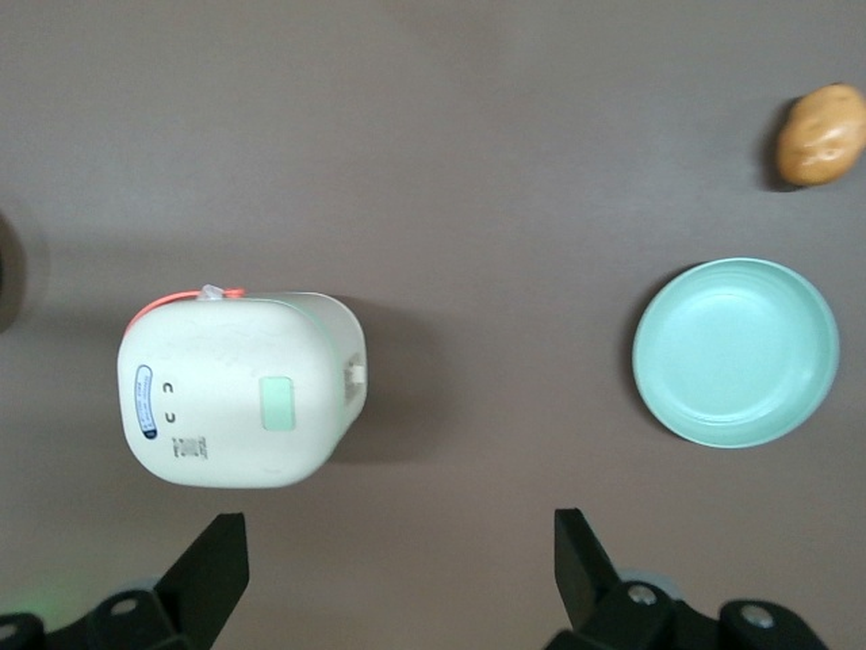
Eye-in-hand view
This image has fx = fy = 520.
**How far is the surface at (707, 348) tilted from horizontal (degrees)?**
1

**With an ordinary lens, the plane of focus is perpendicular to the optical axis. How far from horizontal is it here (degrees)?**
9

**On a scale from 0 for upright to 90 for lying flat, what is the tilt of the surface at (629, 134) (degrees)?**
90

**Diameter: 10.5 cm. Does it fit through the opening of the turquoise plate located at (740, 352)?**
yes

